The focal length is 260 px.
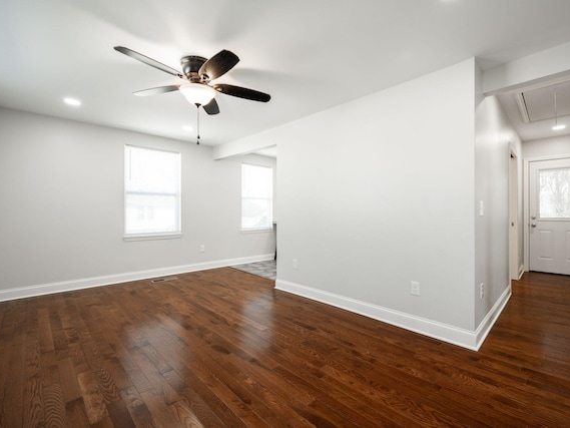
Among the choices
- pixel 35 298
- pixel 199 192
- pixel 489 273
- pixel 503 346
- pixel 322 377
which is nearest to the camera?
pixel 322 377

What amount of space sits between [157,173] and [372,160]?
3914mm

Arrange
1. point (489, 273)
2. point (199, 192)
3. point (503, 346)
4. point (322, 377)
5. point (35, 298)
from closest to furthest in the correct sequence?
1. point (322, 377)
2. point (503, 346)
3. point (489, 273)
4. point (35, 298)
5. point (199, 192)

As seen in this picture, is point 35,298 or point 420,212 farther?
point 35,298

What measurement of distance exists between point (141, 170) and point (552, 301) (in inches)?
256

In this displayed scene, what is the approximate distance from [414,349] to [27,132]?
545cm

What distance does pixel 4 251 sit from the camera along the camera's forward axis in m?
3.65

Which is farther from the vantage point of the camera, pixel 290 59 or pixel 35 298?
pixel 35 298

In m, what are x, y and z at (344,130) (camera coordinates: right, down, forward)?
(0.74, -1.03, 3.26)

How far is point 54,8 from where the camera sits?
183 cm

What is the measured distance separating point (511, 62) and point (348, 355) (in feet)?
9.50

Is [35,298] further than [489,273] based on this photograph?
Yes

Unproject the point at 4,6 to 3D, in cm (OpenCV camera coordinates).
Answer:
(-186, -138, 181)

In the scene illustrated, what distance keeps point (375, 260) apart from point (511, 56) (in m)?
2.19

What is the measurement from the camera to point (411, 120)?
104 inches

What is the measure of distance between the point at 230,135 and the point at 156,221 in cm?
209

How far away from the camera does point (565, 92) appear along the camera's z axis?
113 inches

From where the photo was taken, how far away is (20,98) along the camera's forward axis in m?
3.33

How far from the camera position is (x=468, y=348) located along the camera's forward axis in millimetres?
2232

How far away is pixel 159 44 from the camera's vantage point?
2193mm

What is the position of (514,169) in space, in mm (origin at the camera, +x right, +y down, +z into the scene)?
(3830, -737, 4305)

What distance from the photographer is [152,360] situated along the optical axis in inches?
83.6

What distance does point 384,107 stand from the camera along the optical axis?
2865 millimetres
